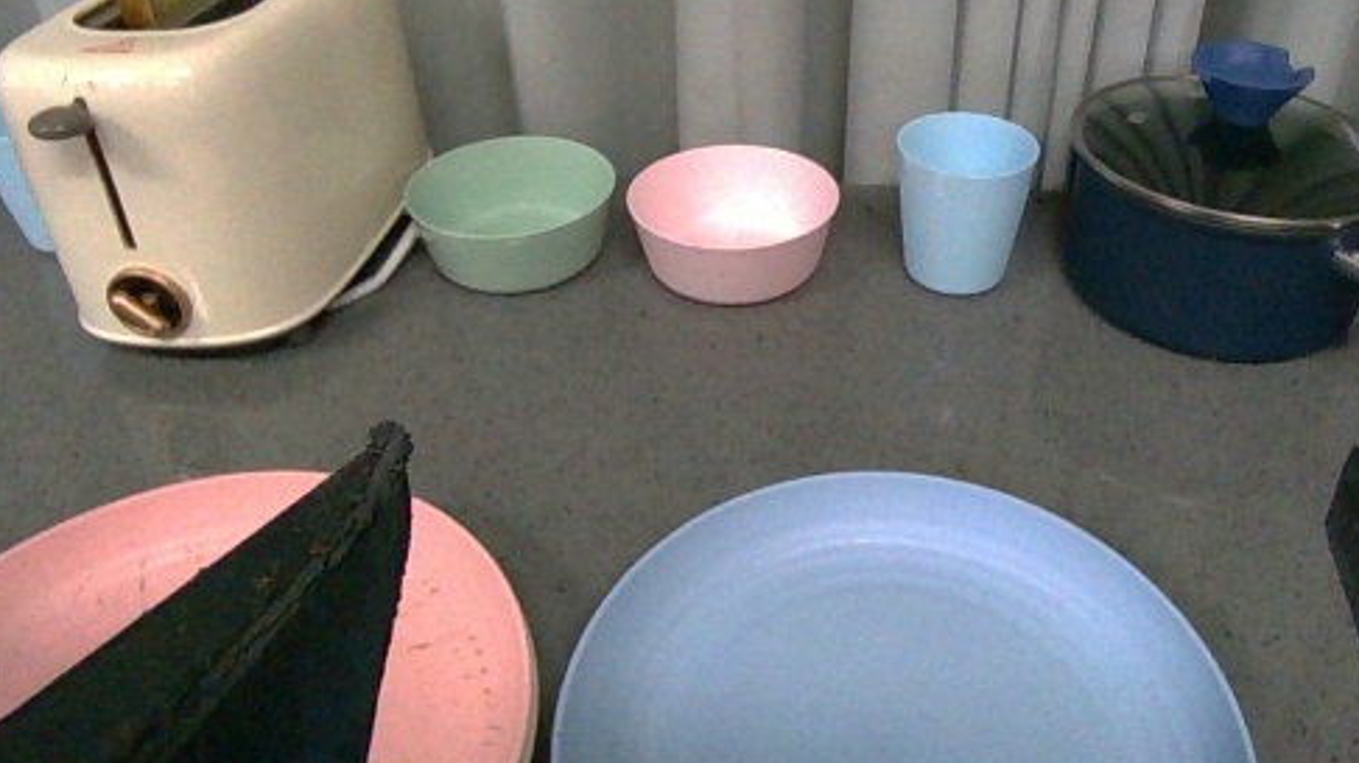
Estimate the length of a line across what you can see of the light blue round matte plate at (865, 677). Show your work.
True span ~ 22.1 cm
Edge pixels: (566, 679), (1223, 679)
Apparent span = 1223 - 566 = 657 px
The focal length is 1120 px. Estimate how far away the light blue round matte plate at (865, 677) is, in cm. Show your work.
Depth = focal length * true span / apparent span = 1120 * 22.1 / 657 = 37.7 cm
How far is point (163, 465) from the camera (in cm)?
49.8
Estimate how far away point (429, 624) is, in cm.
40.4
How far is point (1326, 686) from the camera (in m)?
0.40
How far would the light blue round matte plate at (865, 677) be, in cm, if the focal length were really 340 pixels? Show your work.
Depth = focal length * true span / apparent span = 340 * 22.1 / 657 = 11.4 cm
